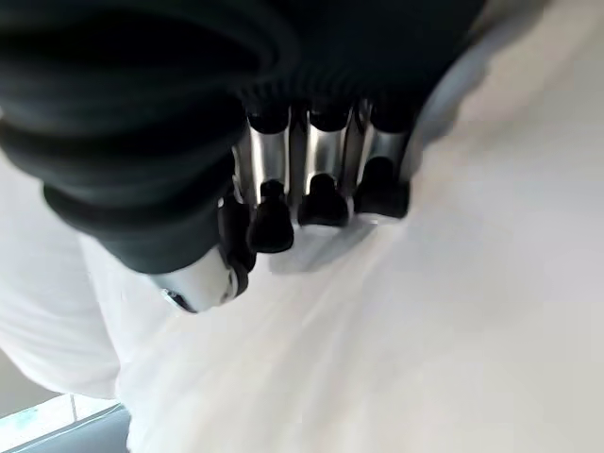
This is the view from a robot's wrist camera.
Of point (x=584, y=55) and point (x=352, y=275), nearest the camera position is point (x=584, y=55).
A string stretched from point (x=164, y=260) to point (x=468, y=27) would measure 0.10 metres.
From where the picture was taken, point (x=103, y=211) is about 0.07 metres away.
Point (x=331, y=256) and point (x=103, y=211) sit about 0.10 metres from each other.
